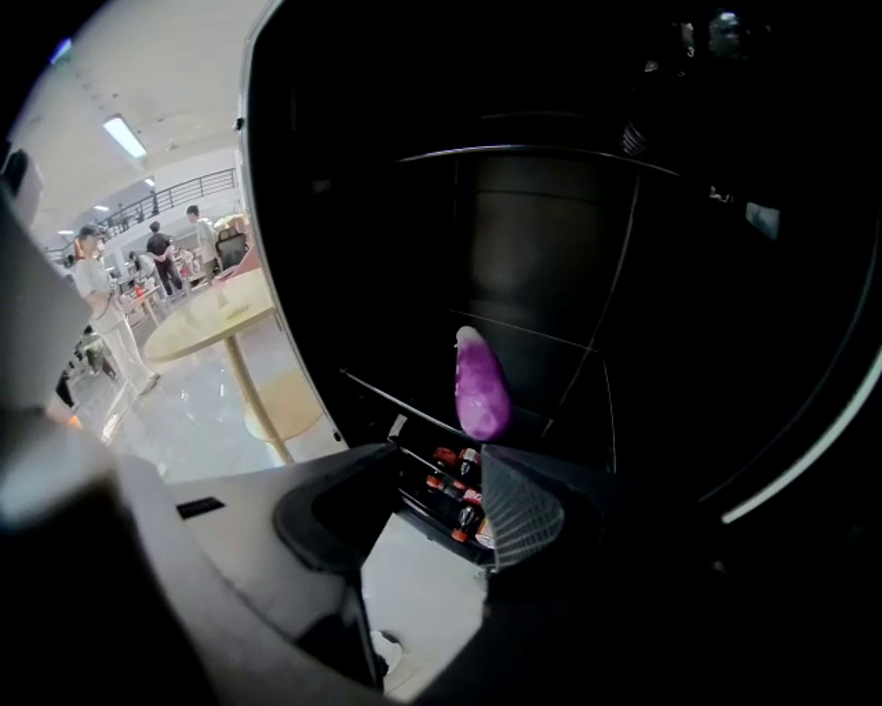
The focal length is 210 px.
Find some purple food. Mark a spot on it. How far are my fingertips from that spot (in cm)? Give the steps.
Where the fingertips would meet: pixel (427, 444), depth ≈ 10.7 cm
Purple food: pixel (483, 390), depth ≈ 15.4 cm
Forward = object depth − fingertip depth = 15.4 − 10.7 = 4.7 cm
Right of the fingertips ≈ 3.9 cm
Down from the fingertips ≈ -1.9 cm
Total distance = √(forward² + right² + down²) = √(4.7² + 3.9² + (-1.9)²) = 6.4 cm
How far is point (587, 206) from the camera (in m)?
0.230
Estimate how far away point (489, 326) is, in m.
0.411
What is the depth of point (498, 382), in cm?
15.8
